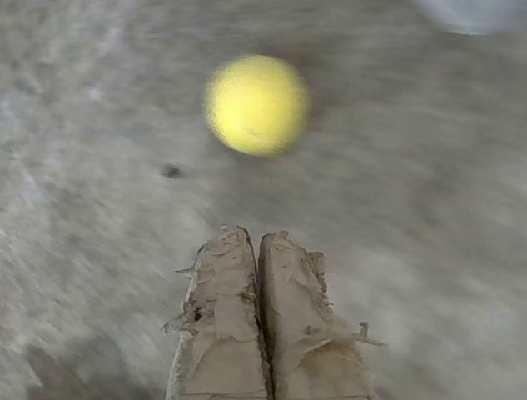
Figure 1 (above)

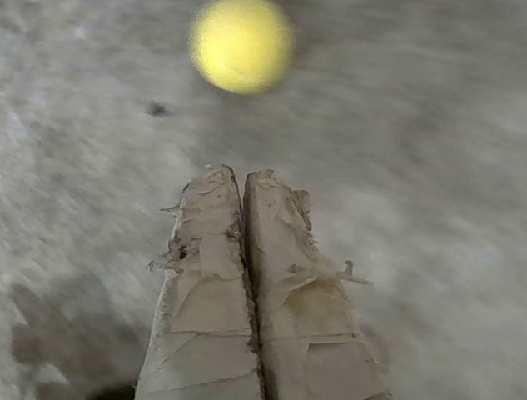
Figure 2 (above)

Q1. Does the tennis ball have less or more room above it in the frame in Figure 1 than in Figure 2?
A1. more

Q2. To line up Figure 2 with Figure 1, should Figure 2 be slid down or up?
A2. down

